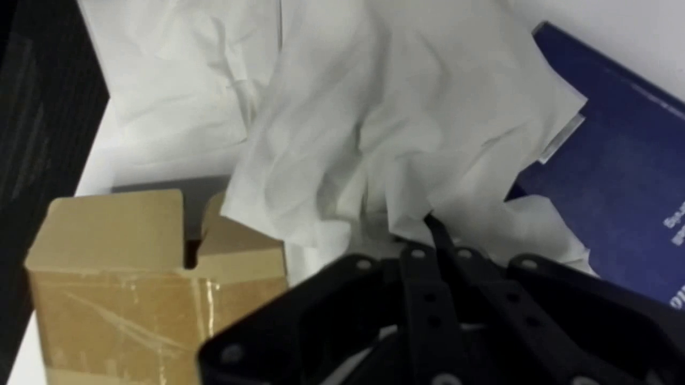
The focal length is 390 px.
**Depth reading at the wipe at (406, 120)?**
It's 14.9 centimetres away.

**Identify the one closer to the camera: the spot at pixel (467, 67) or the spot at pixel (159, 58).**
The spot at pixel (467, 67) is in front.

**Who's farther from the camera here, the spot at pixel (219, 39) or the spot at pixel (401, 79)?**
That would be the spot at pixel (219, 39).

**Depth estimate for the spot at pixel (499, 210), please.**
Around 15.1 centimetres.

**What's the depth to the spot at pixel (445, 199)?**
15.0 centimetres, roughly.

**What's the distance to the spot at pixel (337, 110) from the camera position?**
It's about 14.8 centimetres away.

